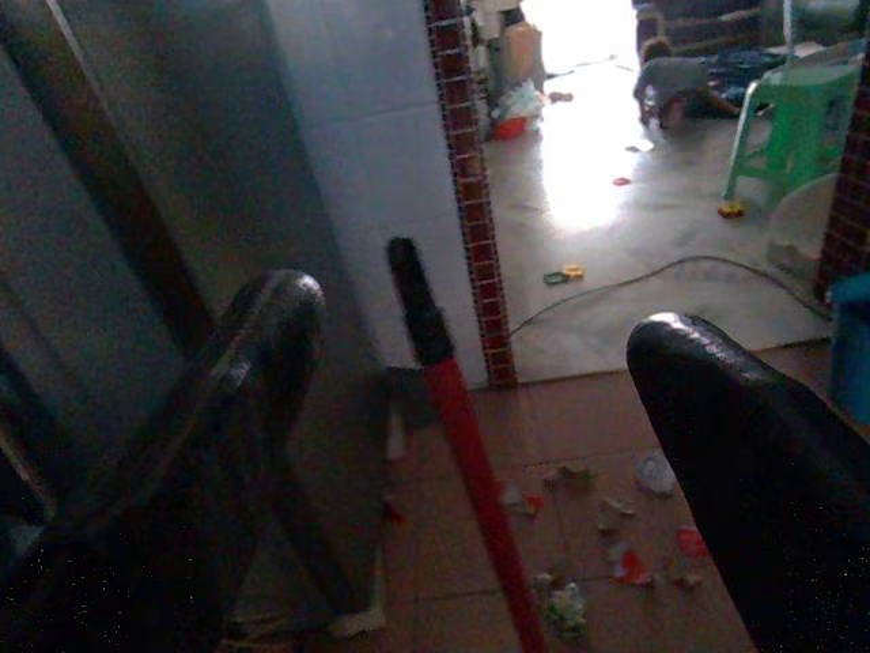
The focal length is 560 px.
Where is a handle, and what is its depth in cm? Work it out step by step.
Position in the image: (454, 434)
Endpoints: (451, 451), (482, 440)
Span in the image = sqrt((482 - 451)^2 + (451 - 440)^2) = 33 px
True span: about 2.0 cm
Distance = focal length * true span / span in the image = 560 * 2.0 / 33 = 33.9 cm
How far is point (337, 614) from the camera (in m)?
0.899
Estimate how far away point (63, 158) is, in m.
0.502
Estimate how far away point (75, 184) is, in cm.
51.5
